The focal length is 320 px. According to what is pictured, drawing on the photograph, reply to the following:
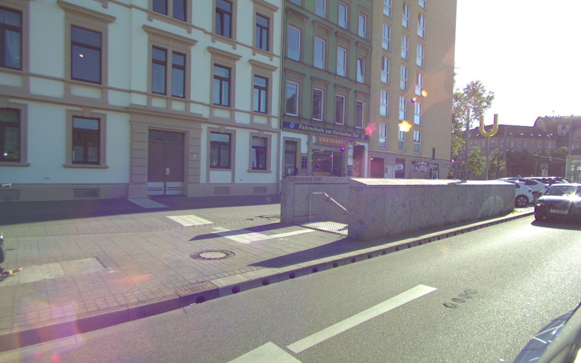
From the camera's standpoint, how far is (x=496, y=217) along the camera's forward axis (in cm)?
1125

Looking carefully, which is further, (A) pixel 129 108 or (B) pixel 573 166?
(B) pixel 573 166

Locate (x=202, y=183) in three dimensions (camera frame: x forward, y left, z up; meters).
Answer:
(16.34, 4.56, -0.10)

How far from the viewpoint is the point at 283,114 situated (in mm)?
19708

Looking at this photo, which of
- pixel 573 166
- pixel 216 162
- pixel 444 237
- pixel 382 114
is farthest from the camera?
pixel 573 166

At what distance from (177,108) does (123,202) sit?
514 cm

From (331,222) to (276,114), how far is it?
38.2 ft

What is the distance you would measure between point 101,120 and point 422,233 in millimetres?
13076

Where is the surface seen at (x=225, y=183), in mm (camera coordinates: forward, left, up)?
(17196, 3527, -123)

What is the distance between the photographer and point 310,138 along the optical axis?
21213 mm

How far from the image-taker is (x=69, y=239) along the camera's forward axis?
257 inches

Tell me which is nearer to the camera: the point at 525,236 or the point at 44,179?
the point at 525,236

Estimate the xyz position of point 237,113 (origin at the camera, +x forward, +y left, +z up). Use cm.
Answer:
(1760, 293, 365)

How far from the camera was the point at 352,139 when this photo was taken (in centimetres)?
2399

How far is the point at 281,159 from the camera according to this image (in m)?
19.7

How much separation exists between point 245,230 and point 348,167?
56.4 ft

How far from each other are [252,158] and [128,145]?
668cm

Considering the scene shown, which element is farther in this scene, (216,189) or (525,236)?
(216,189)

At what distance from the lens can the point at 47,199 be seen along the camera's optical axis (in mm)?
12110

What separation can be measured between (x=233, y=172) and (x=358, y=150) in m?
10.3

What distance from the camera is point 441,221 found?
9338mm

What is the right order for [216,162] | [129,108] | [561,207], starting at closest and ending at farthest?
[561,207] < [129,108] < [216,162]

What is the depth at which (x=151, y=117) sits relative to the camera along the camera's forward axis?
14466 mm
